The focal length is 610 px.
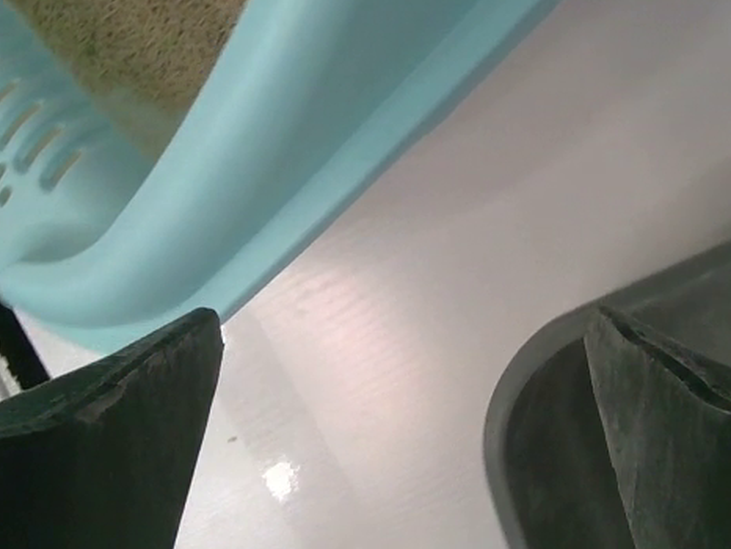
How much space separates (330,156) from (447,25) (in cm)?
5.0

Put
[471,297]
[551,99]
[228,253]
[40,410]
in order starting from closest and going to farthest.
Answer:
1. [40,410]
2. [228,253]
3. [551,99]
4. [471,297]

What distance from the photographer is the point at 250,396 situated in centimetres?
33.8

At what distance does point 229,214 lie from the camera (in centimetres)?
18.6

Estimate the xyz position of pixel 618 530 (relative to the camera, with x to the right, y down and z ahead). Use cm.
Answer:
(11.1, 11.3, 26.5)

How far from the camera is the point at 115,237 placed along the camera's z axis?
0.194 meters

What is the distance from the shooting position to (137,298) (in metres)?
0.210

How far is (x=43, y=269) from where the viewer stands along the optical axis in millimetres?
212

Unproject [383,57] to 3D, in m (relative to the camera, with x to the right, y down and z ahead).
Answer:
(0.005, -0.058, 0.161)

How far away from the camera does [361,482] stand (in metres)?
0.321

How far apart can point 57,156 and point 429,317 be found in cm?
16.5

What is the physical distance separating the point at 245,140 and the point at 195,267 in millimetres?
54

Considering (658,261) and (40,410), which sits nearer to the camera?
(40,410)

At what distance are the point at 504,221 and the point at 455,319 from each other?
51 mm

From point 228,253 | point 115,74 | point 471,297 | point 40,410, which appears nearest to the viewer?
point 40,410

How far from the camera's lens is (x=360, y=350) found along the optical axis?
1.000 ft

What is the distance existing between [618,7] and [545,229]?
0.092m

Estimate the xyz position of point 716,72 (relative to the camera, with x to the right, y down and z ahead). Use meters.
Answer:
(0.132, -0.076, 0.218)

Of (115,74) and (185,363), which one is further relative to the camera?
(115,74)

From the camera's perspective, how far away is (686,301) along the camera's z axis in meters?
0.236

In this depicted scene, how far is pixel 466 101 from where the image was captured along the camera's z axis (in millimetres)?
258

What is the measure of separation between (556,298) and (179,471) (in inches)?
7.15

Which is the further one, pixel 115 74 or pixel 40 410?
pixel 115 74
